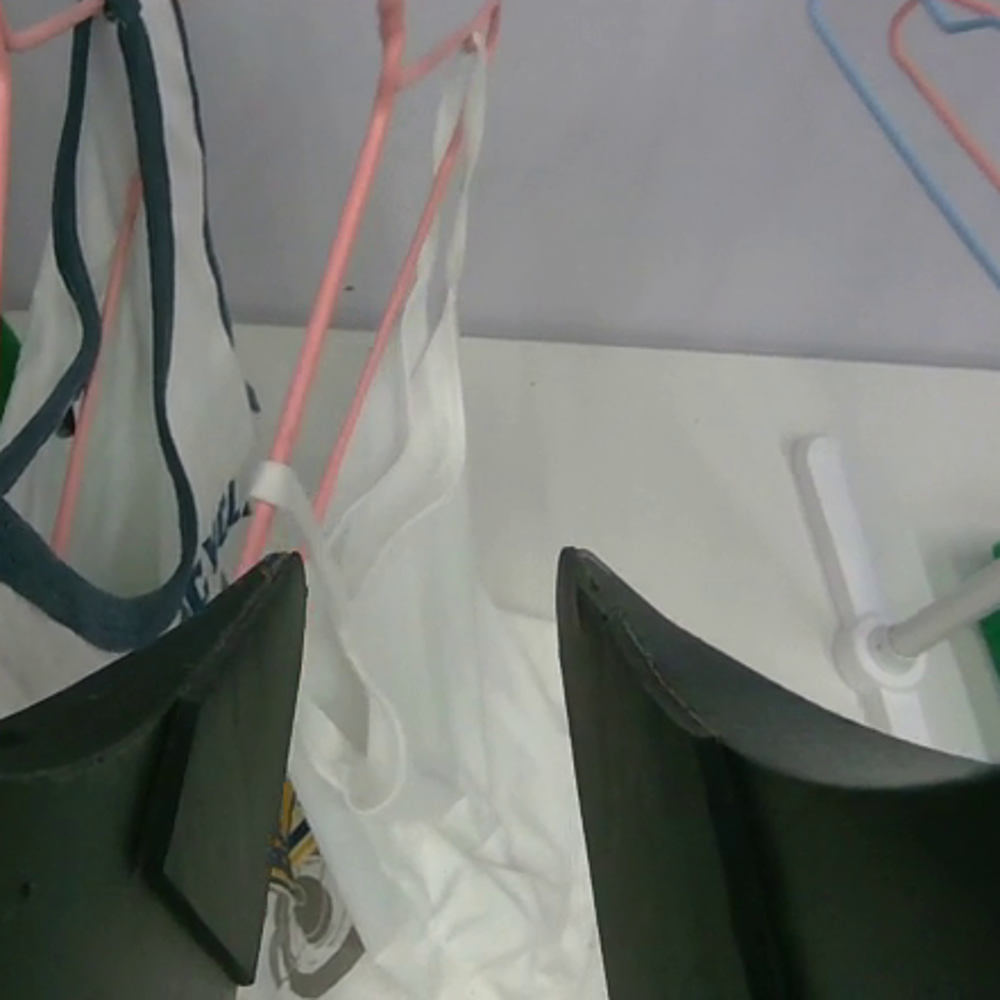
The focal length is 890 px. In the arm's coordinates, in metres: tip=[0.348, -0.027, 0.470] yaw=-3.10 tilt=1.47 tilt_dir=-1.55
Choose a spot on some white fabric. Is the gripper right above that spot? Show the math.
White fabric: pixel (434, 749)
Spot straight below the gripper: (327, 863)
Error right in the picture ~ 0.056 m
Error up in the picture ~ 0.068 m
Picture right, in the arm's axes = (cos(yaw), sin(yaw)) = (cos(-3.10), sin(-3.10)) = (-0.999, -0.042)
Picture up, in the arm's axes = (-sin(yaw), cos(yaw)) = (0.042, -0.999)
Move = error right * picture right + error up * picture up = 0.056 * (-0.999, -0.042) + 0.068 * (0.042, -0.999) = (-0.053, -0.070) m
Goal = tip + move = (0.348, -0.027) + (-0.053, -0.070) = (0.295, -0.097) m
Length of the move = sqrt((-0.053)**2 + (-0.070)**2) = 0.088 m
Lined up (within 0.02 m)? 0.088 >= 0.02, so no
